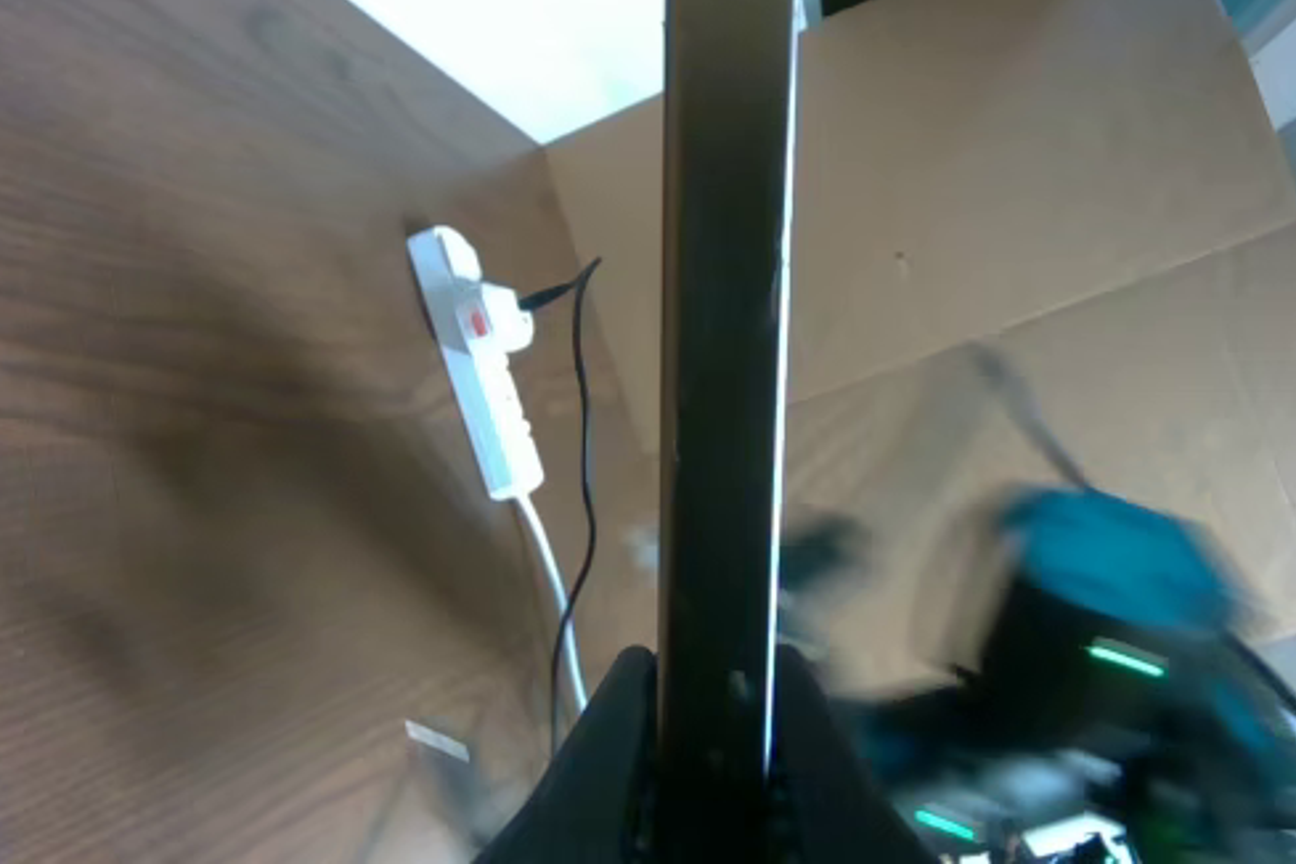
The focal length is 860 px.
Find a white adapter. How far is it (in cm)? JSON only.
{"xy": [481, 324], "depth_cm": 60.7}
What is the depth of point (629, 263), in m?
1.049
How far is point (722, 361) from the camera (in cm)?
7.0
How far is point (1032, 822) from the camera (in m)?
0.269
